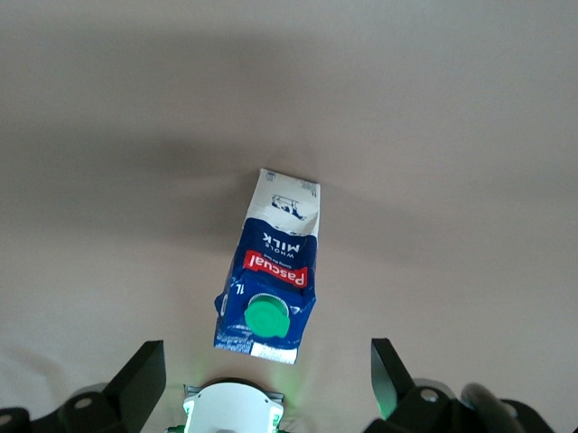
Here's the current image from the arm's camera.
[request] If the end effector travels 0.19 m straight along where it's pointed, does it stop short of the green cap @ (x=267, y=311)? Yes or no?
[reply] No
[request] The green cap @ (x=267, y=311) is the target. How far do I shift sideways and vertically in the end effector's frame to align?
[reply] Left by 0.006 m; down by 0.022 m
